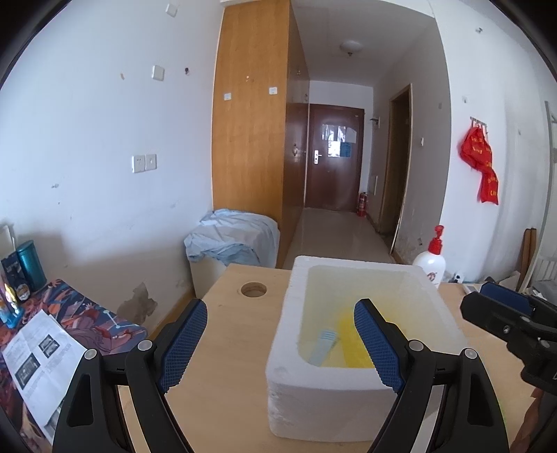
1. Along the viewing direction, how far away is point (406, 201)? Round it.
2.0 m.
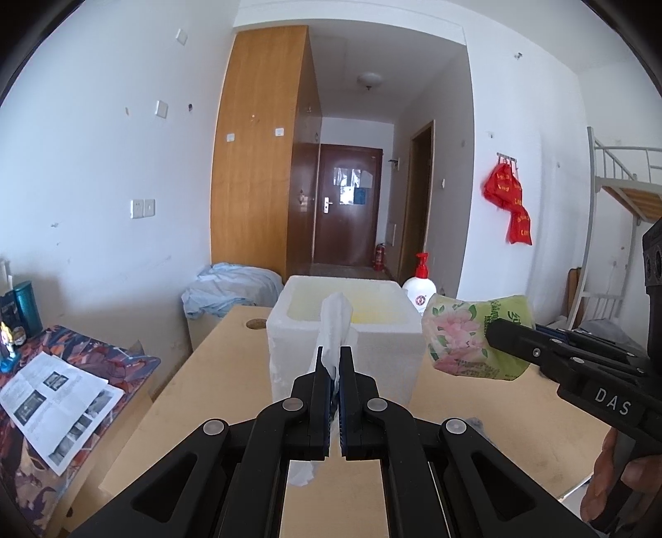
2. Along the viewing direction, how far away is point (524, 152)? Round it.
1.4 m.
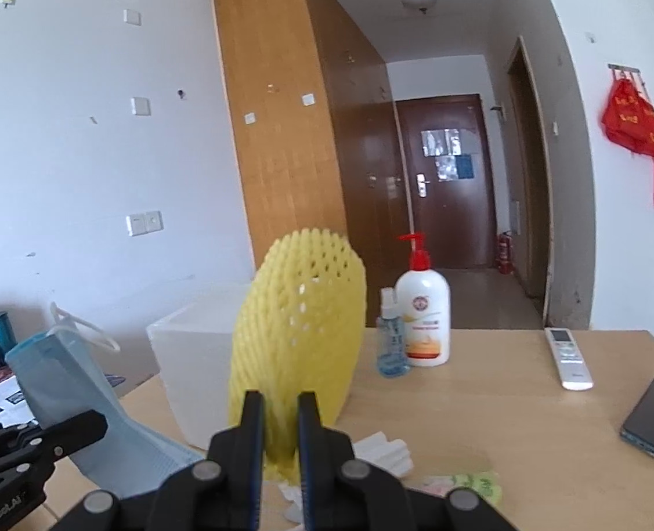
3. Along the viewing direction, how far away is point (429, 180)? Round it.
4.0 m.
